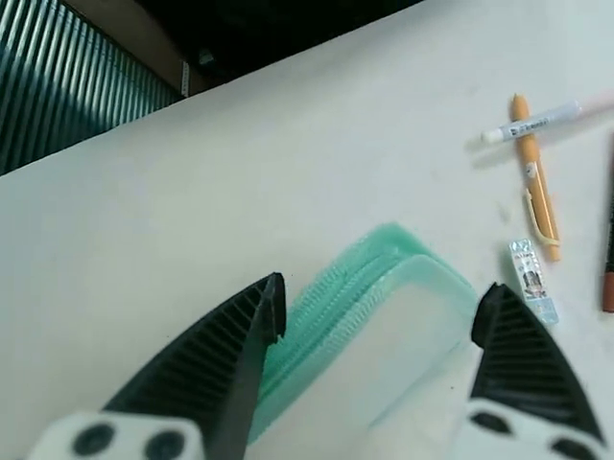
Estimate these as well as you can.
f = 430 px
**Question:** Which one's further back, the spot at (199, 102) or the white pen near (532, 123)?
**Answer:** spot at (199, 102)

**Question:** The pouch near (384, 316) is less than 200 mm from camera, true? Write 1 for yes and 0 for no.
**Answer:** 0

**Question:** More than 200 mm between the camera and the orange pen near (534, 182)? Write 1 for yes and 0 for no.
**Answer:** 1

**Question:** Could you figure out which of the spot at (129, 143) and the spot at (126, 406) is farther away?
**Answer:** spot at (129, 143)

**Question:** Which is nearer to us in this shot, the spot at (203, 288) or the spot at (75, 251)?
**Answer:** spot at (203, 288)

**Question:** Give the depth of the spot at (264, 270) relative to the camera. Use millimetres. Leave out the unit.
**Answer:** 393

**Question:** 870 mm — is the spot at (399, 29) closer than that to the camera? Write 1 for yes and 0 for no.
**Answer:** 1

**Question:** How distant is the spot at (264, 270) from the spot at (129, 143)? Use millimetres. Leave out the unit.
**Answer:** 267

